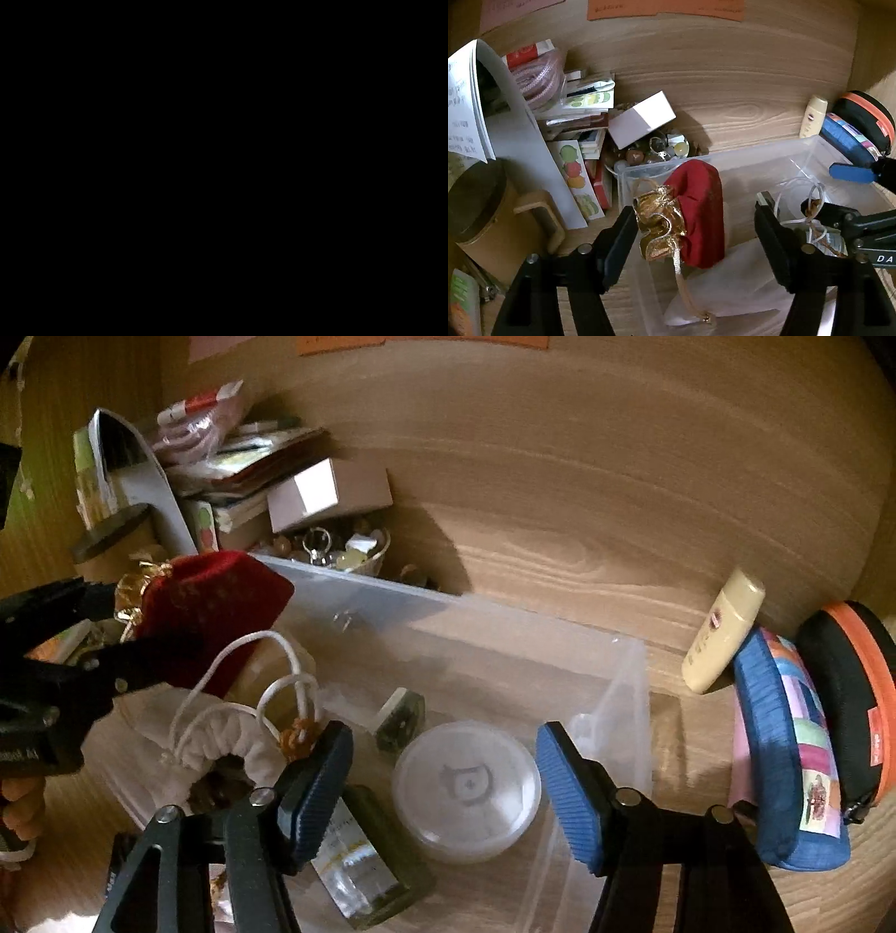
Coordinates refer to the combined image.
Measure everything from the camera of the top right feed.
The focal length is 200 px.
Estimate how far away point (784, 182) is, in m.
0.268
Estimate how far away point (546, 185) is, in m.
0.148
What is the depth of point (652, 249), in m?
0.107
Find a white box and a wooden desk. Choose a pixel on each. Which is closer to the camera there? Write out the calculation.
White box: at (642, 118), depth ~ 20.0 cm
Wooden desk: at (730, 84), depth ~ 28.6 cm
Depths: 20.0 < 28.6
Answer: white box
